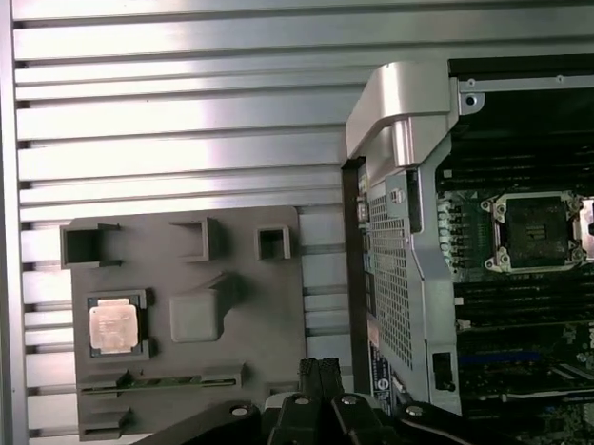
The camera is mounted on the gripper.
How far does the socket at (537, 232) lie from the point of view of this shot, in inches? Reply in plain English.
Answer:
The distance between the lens and the socket at (537, 232) is 13.9 in.
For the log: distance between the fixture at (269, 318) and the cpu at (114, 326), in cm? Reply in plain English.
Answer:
Going straight from the fixture at (269, 318) to the cpu at (114, 326) covers 14.1 cm.
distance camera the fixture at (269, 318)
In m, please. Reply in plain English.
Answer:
The fixture at (269, 318) has a depth from the camera of 0.358 m.
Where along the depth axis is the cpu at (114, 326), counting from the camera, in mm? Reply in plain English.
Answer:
Looking through the camera, the cpu at (114, 326) is about 339 mm away.
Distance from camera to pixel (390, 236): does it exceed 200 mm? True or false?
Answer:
true
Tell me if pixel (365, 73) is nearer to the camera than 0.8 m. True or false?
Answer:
true
